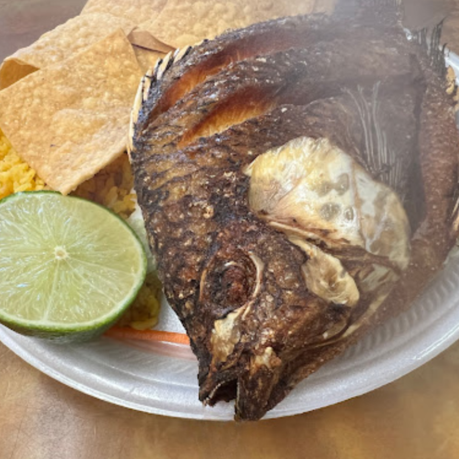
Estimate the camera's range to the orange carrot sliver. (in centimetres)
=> About 28.7cm.
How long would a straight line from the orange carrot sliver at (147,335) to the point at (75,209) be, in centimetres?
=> About 4.9cm.
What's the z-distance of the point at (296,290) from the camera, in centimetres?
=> About 22.2cm.
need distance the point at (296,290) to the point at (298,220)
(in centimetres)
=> About 2.0cm.
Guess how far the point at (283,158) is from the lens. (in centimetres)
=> About 23.7cm.
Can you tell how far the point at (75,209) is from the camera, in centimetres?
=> About 29.0cm.
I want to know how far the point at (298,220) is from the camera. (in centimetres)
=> About 22.9cm.
